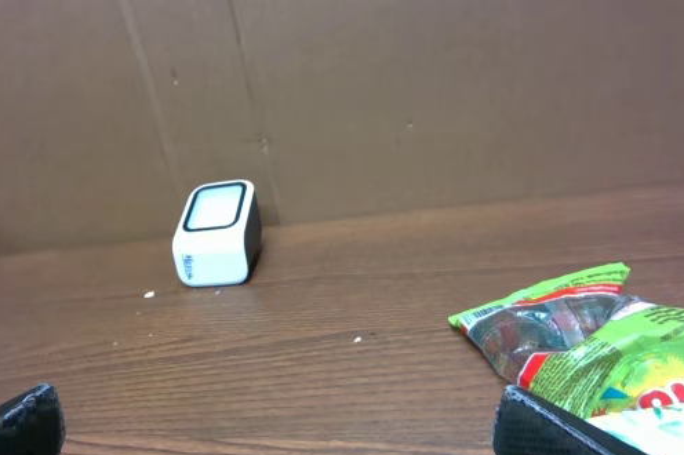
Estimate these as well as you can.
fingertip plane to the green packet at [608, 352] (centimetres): 14
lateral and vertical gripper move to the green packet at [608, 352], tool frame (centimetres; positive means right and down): [+20, +10]
